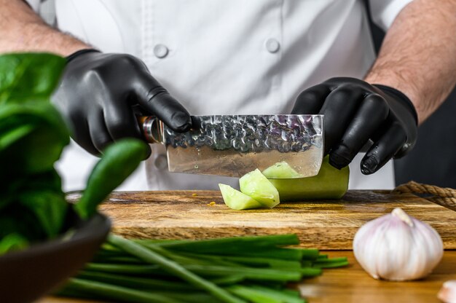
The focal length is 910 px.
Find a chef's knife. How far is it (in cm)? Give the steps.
Location: (240, 143)
Opposite edges: (146, 138), (322, 143)
Apparent size = sqrt((322 - 146)**2 + (143 - 138)**2) = 176 px
Real size ~ 18.1 cm
Depth = focal length * real size / apparent size = 910 * 18.1 / 176 = 93.6 cm
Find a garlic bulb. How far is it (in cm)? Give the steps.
Location: (398, 247)
Opposite edges: (353, 244), (443, 250)
Apparent size = sqrt((443 - 353)**2 + (250 - 244)**2) = 90 px
Real size ~ 6.7 cm
Depth = focal length * real size / apparent size = 910 * 6.7 / 90 = 67.7 cm
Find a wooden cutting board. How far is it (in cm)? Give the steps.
Location: (276, 220)
Opposite edges: (101, 208), (454, 217)
Apparent size = sqrt((454 - 101)**2 + (217 - 208)**2) = 353 px
Real size ~ 32.5 cm
Depth = focal length * real size / apparent size = 910 * 32.5 / 353 = 83.8 cm
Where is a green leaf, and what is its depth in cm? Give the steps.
Location: (110, 173)
Opposite edges: (78, 213), (138, 140)
Apparent size = sqrt((138 - 78)**2 + (213 - 140)**2) = 94 px
Real size ~ 5.9 cm
Depth = focal length * real size / apparent size = 910 * 5.9 / 94 = 57.1 cm
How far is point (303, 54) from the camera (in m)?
1.108
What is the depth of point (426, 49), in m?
1.131
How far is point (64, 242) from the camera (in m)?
0.516
